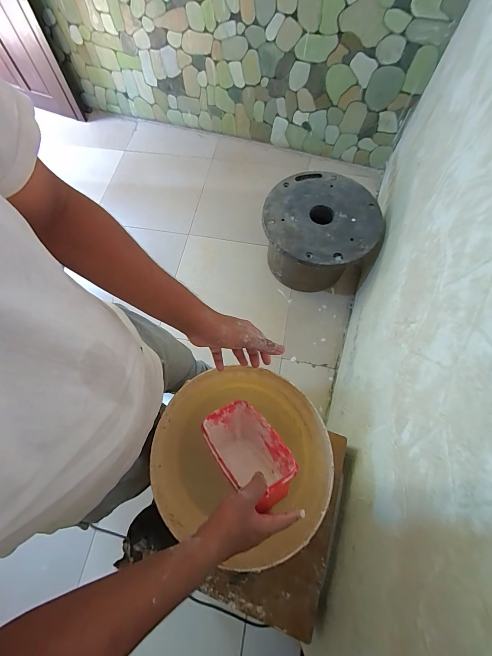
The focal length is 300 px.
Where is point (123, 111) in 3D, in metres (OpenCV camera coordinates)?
(-0.863, -1.529, 1.926)

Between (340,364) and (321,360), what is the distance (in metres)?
0.084

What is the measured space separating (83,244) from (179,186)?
1.718 meters

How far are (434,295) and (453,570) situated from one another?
49.2 cm

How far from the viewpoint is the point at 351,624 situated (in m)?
0.645

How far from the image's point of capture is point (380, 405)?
2.674 feet

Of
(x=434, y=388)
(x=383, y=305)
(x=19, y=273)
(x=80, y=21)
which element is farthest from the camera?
(x=80, y=21)

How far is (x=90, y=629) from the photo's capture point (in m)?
0.281

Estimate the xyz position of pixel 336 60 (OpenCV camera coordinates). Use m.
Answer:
(0.434, -1.323, 1.411)

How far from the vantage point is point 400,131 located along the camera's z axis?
64.24 inches

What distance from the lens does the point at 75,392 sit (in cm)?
27.1

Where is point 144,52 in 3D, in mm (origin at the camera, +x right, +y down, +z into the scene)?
(-576, -1571, 1544)

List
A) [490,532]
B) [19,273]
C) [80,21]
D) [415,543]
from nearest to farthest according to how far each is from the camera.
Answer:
[19,273], [490,532], [415,543], [80,21]

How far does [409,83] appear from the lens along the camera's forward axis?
1.421 m

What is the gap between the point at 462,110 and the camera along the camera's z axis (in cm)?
88.9

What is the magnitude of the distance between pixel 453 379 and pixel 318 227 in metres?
0.904

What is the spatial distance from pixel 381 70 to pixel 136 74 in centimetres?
138.2

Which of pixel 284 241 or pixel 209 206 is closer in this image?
pixel 284 241

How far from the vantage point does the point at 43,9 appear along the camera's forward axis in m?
1.437

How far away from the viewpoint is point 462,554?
1.403 ft

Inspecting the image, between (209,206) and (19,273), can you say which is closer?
(19,273)

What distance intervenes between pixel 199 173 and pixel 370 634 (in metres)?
1.976

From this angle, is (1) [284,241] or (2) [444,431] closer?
(2) [444,431]
